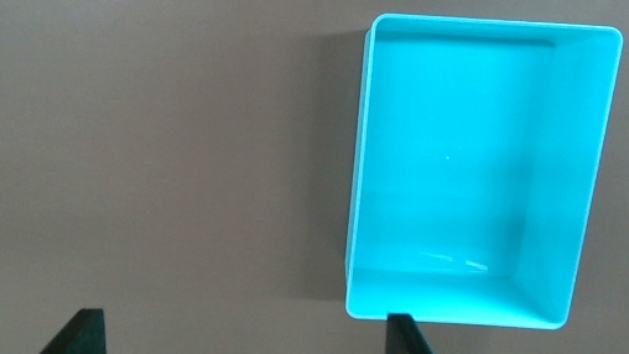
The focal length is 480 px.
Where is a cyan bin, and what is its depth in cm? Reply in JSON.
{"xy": [477, 22], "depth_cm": 45.6}
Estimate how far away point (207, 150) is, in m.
0.586
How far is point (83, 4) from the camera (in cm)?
55.3
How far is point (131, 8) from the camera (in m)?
0.553
